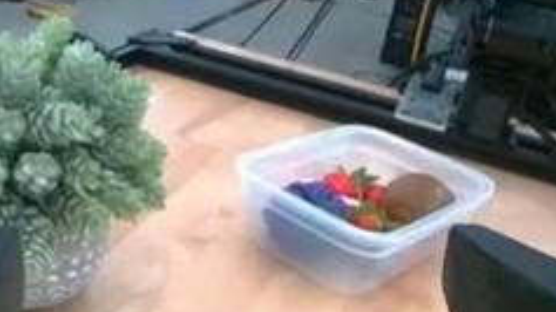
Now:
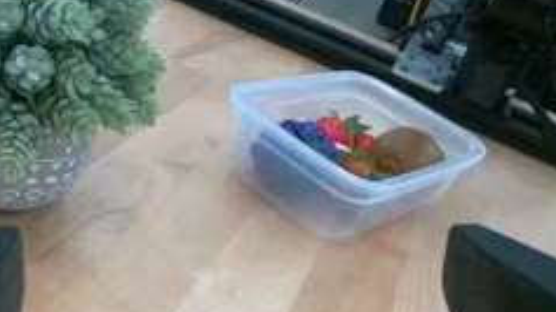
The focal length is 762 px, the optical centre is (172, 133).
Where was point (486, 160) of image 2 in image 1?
[497, 194]
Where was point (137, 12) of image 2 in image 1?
[133, 105]
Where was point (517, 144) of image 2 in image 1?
[529, 171]
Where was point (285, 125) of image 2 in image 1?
[292, 189]
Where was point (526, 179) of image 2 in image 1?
[543, 206]
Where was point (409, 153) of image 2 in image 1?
[419, 199]
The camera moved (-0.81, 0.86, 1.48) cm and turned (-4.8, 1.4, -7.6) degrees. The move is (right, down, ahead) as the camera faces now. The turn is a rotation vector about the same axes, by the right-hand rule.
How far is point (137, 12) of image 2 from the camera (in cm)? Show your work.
In image 1: (133, 105)
Lens distortion: small
With the camera's turn undone = (133, 105) rotated by (4.8, -1.4, 7.6) degrees = (122, 35)
Shift in y = 35 - 12 = 23 px
Pixels from centre = 35 - 133 = -98 px
Depth = (focal length * move down - pixels from centre * move ahead) / shift = (762 * 0.86 - (-98) * 1.48) / 23 = (655.32 - (-145.04)) / 23 = 800.36 / 23 = 34.8 cm
